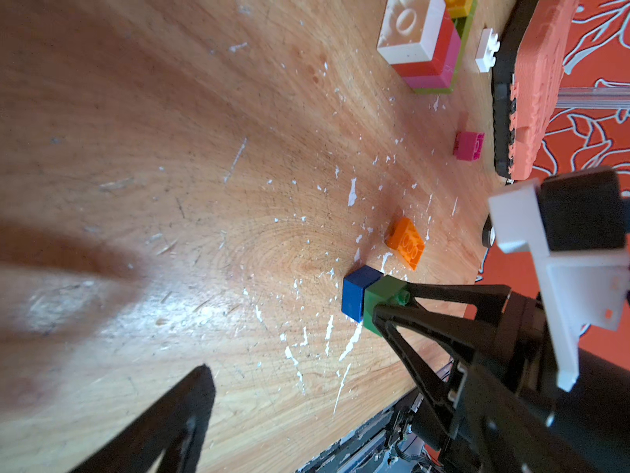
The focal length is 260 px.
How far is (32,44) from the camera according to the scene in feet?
0.251

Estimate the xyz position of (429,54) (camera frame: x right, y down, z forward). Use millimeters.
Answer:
(72, -106, 157)

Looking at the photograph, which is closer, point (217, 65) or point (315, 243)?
point (217, 65)

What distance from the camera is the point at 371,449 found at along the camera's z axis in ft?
1.280

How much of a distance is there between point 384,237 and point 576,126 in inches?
31.15

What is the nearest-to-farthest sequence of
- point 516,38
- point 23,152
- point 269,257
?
point 23,152, point 269,257, point 516,38

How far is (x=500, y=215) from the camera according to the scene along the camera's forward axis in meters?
0.121

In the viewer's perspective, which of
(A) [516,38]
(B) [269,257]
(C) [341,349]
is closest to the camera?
(B) [269,257]

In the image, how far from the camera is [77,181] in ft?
0.297

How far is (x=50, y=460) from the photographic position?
10.9cm

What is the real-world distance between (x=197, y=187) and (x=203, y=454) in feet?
0.469

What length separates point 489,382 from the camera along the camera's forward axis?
0.256ft

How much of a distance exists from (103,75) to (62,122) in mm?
18

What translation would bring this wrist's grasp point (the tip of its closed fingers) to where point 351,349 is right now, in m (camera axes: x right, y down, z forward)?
(0.028, 0.054, 0.162)

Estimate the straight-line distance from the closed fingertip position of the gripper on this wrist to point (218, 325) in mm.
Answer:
74

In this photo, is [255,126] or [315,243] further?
[315,243]

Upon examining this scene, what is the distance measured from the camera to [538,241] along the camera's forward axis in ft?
0.370

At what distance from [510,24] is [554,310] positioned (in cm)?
39.1

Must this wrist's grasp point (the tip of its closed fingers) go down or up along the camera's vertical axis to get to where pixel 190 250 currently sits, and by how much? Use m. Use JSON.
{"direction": "up", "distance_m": 0.042}

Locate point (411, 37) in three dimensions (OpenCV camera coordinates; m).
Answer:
(0.058, -0.112, 0.151)

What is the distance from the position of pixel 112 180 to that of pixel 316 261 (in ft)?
0.387

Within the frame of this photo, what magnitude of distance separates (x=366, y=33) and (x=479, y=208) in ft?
1.449

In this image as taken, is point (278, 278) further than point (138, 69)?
Yes

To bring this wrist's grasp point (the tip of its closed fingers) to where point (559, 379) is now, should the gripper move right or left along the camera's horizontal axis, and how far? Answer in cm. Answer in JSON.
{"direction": "right", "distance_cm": 10.5}

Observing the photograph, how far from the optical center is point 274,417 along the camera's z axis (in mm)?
198

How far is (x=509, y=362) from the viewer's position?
13.5 cm

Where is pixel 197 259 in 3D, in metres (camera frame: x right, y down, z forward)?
(-0.052, 0.010, 0.126)
